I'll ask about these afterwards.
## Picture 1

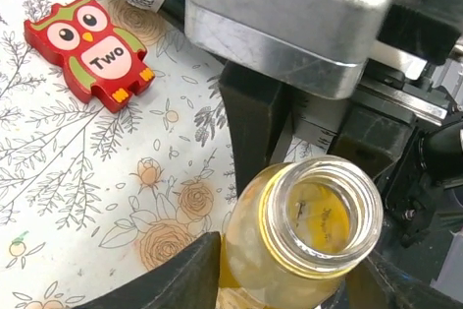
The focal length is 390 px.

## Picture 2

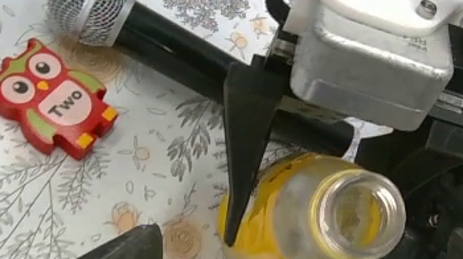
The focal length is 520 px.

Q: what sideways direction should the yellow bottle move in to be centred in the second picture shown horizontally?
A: left
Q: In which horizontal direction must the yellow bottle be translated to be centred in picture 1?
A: left
